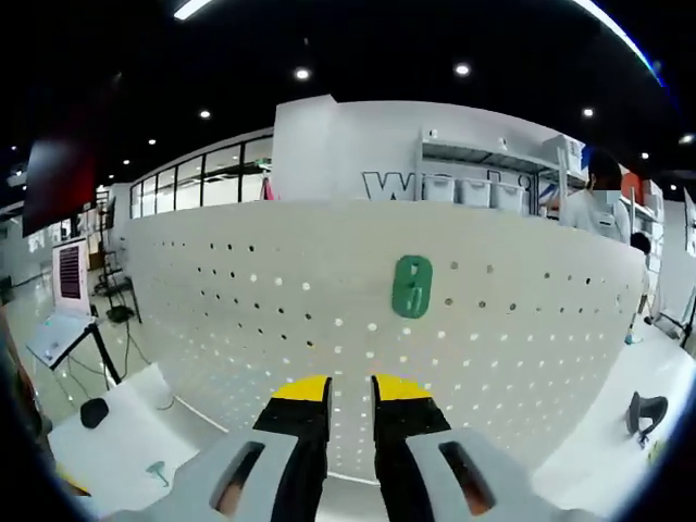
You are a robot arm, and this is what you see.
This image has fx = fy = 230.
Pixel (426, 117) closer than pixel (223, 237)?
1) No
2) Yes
1
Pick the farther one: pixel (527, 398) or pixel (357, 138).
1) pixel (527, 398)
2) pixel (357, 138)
2
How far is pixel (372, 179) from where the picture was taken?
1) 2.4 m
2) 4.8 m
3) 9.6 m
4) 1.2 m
1
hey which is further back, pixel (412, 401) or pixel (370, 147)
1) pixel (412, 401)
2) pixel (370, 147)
2
